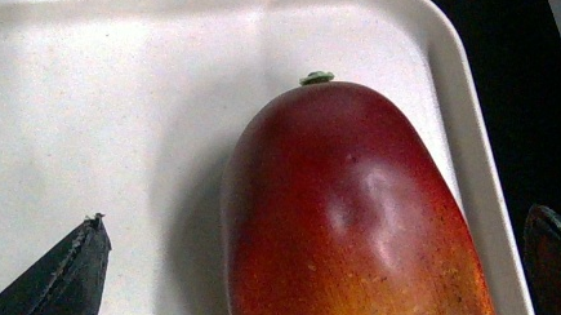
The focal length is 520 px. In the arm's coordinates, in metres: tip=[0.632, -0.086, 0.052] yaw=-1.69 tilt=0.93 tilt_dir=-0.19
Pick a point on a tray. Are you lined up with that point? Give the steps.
Tray: pixel (7, 120)
Going straight down, the gripper lands at: (309, 227)
Gap right in the image ≈ -0.087 m
Gap up in the image ≈ 0.043 m
Image right, in the arm's axes = (cos(yaw), sin(yaw)) = (cos(-1.69), sin(-1.69)) = (-0.119, -0.993)
Image up, in the arm's axes = (-sin(yaw), cos(yaw)) = (0.993, -0.119)
Move = gap right × image right + gap up × image up = -0.087 × (-0.119, -0.993) + 0.043 × (0.993, -0.119) = (0.053, 0.081) m
New position = tip + move = (0.632, -0.086) + (0.053, 0.081) = (0.685, -0.005) m
Distance to move = √(0.053² + 0.081²) = 0.097 m
Lined up (within 0.02 m)? 0.097 ≥ 0.02, so no
